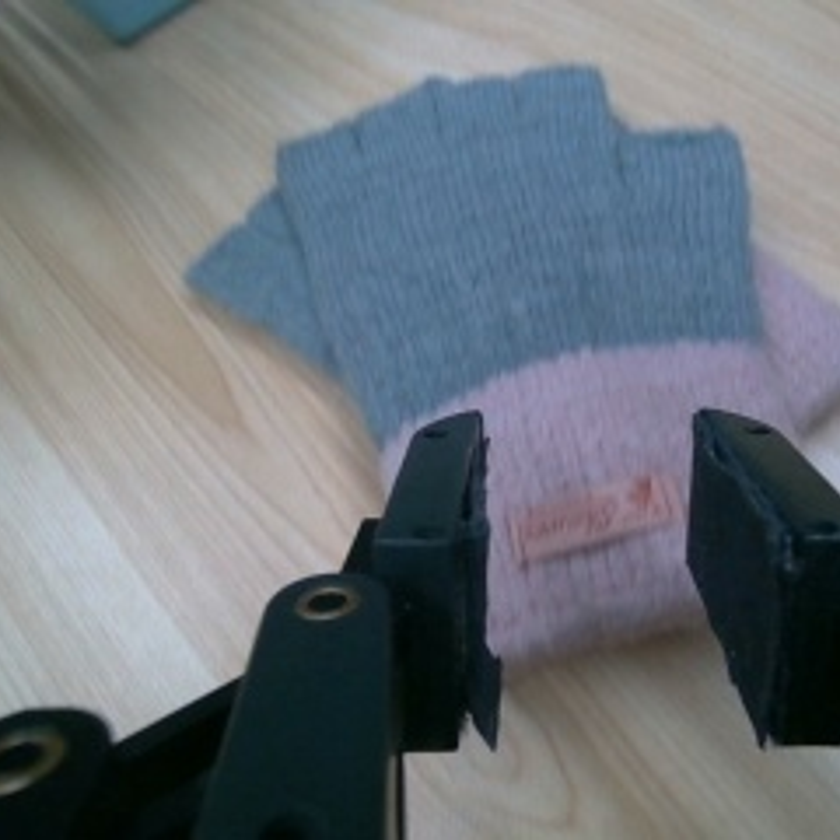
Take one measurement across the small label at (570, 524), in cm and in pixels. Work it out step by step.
True size ≈ 3.1 cm
Edge pixels: (512, 541), (674, 494)
Apparent size = √((674 - 512)² + (541 - 494)²) = 169 px
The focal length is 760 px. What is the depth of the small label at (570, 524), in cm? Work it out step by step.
Depth = focal length · true size / apparent size = 760 · 3.1 / 169 = 13.9 cm
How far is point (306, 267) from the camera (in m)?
0.195
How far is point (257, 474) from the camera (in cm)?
18.3
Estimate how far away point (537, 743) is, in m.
0.154
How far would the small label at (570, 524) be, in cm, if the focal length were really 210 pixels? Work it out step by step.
Depth = focal length · true size / apparent size = 210 · 3.1 / 169 = 3.9 cm
